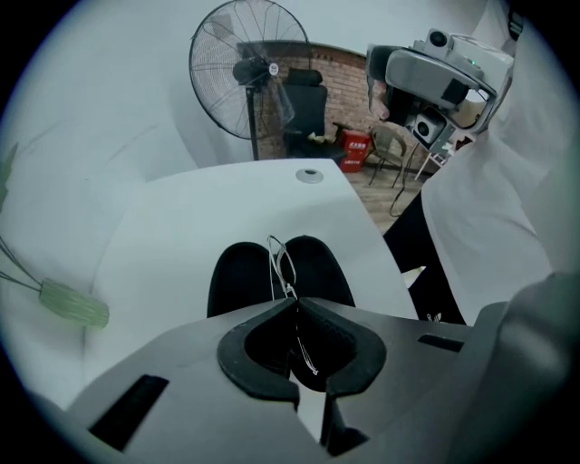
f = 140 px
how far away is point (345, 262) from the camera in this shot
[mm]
Looks like 177 millimeters.

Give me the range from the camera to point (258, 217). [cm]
21.8 centimeters from the camera.

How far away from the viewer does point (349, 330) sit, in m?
I'd estimate 0.060 meters.

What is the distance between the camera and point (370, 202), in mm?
That's 1071 millimeters.

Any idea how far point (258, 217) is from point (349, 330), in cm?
They're about 19.4 centimeters apart.

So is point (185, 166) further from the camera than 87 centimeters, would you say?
no

